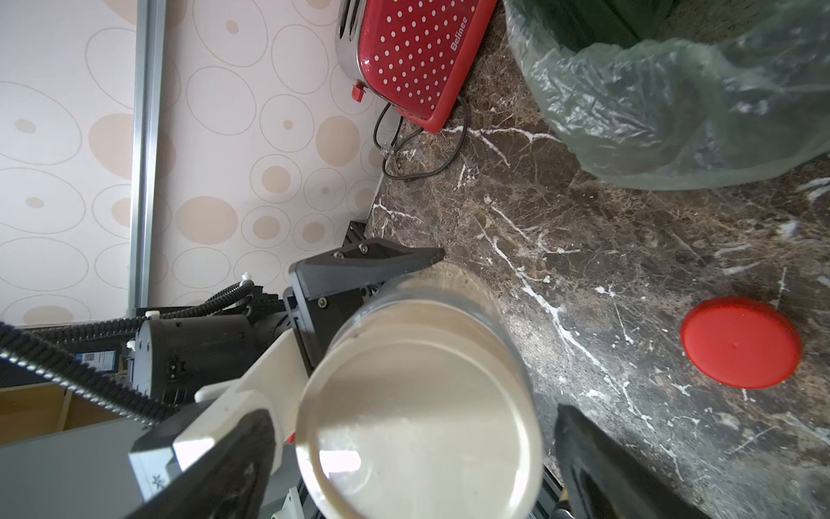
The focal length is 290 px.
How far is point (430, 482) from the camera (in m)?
0.092
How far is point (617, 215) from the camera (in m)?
0.335
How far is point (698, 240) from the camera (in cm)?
28.3
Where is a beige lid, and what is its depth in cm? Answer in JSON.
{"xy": [419, 435], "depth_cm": 9.0}
